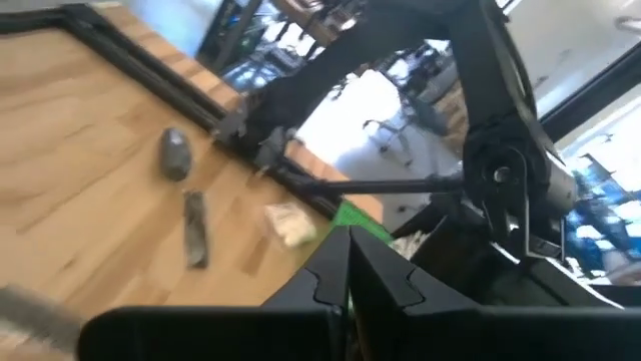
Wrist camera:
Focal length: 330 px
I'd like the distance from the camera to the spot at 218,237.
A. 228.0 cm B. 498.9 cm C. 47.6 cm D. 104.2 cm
C. 47.6 cm
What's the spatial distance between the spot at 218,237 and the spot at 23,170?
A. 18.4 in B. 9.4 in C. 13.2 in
B. 9.4 in
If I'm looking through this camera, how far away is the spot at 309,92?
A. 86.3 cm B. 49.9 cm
B. 49.9 cm
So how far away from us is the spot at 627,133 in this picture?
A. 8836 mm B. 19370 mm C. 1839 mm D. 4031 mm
D. 4031 mm
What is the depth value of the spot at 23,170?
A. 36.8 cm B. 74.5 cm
A. 36.8 cm
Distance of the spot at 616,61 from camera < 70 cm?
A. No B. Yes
B. Yes
